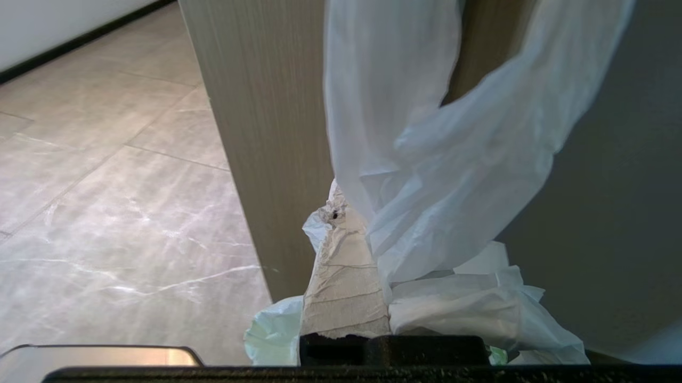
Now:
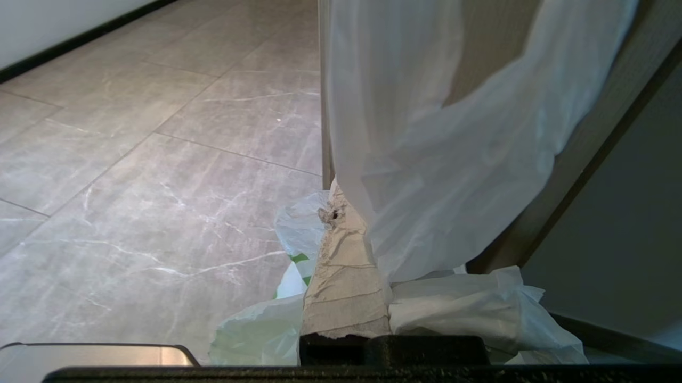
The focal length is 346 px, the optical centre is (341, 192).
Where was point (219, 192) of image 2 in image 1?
[186, 206]
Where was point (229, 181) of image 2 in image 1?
[197, 194]
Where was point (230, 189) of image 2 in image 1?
[197, 202]
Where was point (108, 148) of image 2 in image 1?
[77, 162]
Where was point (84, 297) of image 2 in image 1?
[37, 320]
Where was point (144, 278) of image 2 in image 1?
[101, 298]
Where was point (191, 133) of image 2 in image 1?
[162, 145]
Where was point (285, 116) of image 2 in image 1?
hidden
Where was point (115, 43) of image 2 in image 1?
[93, 54]
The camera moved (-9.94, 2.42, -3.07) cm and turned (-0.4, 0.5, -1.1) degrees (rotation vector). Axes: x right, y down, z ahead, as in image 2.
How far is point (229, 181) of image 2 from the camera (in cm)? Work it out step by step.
In image 1: (197, 194)
Lens distortion: small
Without the rotation = (197, 194) rotated by (0.4, -0.5, 1.1) degrees = (193, 189)
Parallax in x = 193 - 229 = -36 px
Pixels from centre = 193 - 341 = -148 px
Depth = (focal length * move right - pixels from centre * move ahead) / parallax = (346 * (-9.94) - (-148) * (-3.07)) / (-36) = (-3439.24 - 454.36) / (-36) = -3893.6 / (-36) = 108.2 cm
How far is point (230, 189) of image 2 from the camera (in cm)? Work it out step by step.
In image 1: (197, 202)
Lens distortion: small
Without the rotation = (197, 202) rotated by (0.4, -0.5, 1.1) degrees = (193, 197)
Parallax in x = 193 - 230 = -37 px
Pixels from centre = 193 - 341 = -148 px
Depth = (focal length * move right - pixels from centre * move ahead) / parallax = (346 * (-9.94) - (-148) * (-3.07)) / (-37) = (-3439.24 - 454.36) / (-37) = -3893.6 / (-37) = 105.2 cm
